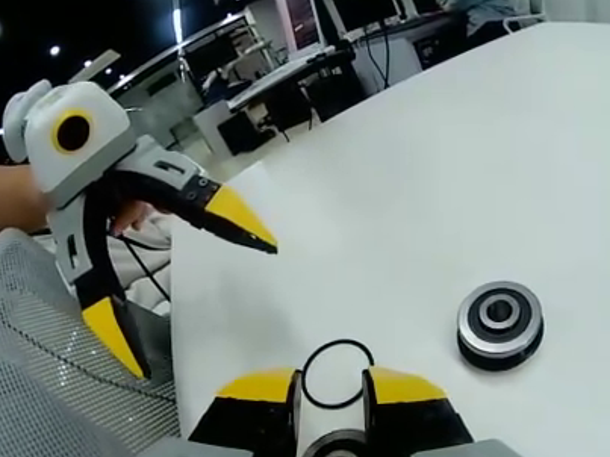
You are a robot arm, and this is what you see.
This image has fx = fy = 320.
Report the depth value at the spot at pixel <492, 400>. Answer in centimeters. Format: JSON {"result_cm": 11.0}
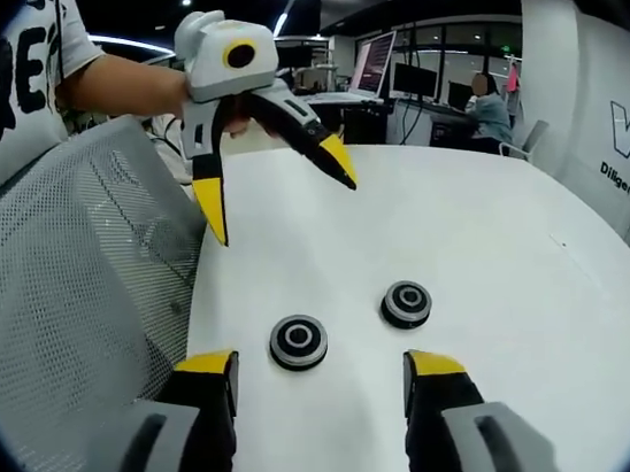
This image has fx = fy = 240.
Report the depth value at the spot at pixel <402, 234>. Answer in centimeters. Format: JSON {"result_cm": 29.2}
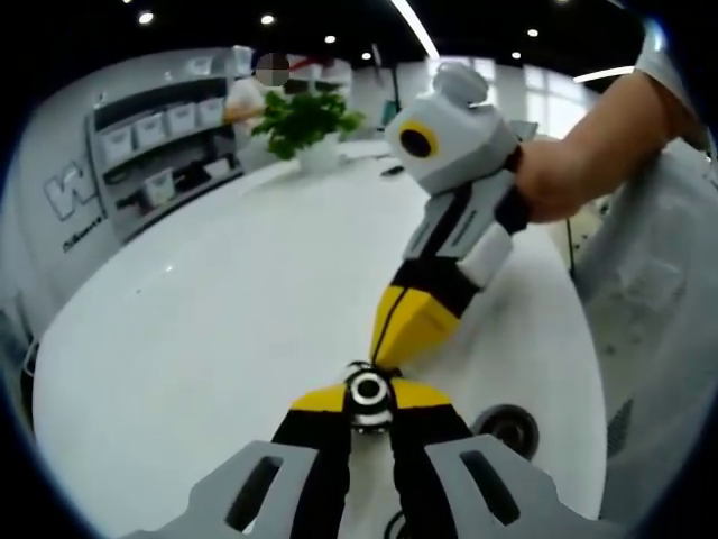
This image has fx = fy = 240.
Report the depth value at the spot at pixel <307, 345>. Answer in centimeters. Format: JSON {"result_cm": 17.4}
